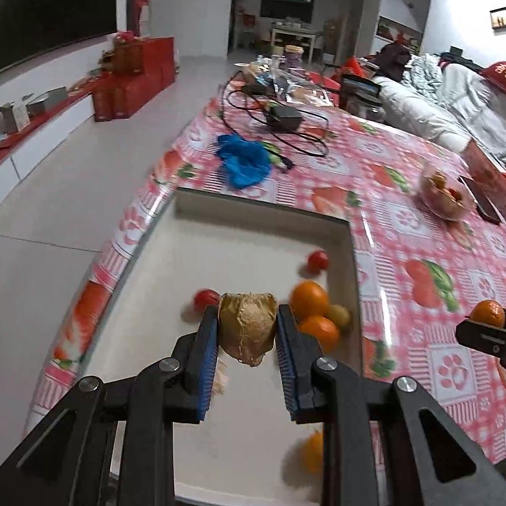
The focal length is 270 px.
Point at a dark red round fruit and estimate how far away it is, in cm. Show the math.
Pixel: (207, 294)
Endpoints: (192, 305), (217, 293)
Span in pixels = sqrt((217 - 192)^2 + (305 - 293)^2) = 28 px
Physical span ≈ 2.4 cm
Depth = focal length * physical span / span in pixels = 270 * 2.4 / 28 = 23.1 cm
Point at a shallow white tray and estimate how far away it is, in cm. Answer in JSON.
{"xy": [239, 459], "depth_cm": 15.3}
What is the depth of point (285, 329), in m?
0.095
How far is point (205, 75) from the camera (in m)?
2.802
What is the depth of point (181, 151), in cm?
39.5
